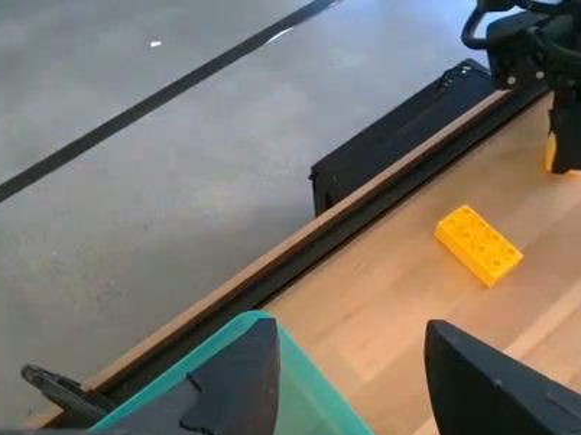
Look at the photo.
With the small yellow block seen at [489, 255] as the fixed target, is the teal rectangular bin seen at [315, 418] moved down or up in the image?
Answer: Up.
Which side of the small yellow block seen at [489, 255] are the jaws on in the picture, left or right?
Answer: Left.
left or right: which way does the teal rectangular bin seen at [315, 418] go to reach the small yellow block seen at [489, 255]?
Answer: Right.
